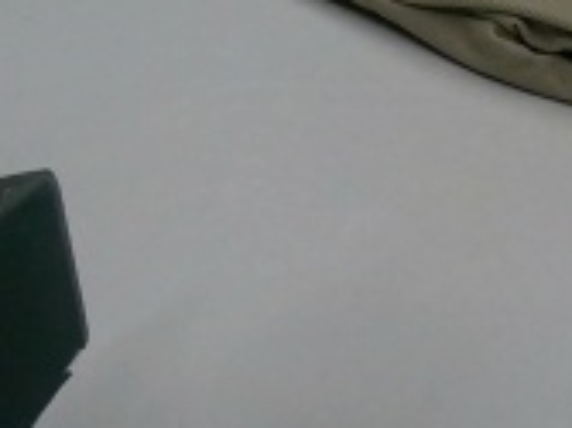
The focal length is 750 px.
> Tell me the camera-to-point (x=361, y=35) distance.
0.235 m
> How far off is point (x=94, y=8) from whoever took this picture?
0.248 m
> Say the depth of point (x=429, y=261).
0.165 m
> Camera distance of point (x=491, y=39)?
0.220 m
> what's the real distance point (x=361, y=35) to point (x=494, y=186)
0.077 m
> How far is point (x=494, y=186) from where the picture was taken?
0.182 m
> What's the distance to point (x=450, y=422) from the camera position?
0.135 m
